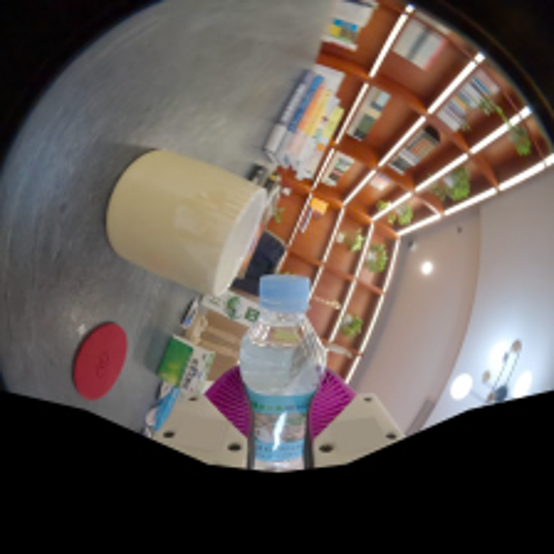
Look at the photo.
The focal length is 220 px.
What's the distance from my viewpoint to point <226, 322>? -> 56 cm.
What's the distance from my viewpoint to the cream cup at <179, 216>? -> 10 cm.
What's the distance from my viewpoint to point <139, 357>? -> 22 cm.
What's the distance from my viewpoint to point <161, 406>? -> 34 cm.
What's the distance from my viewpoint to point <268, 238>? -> 105 cm.
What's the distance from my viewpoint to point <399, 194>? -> 200 cm.
